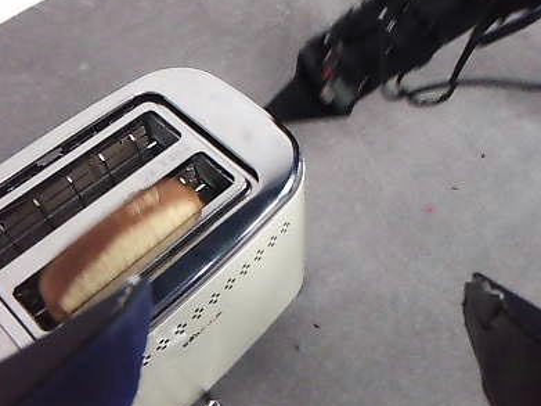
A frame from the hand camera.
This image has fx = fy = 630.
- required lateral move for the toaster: left
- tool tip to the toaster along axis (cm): 26
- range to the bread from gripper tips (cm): 23
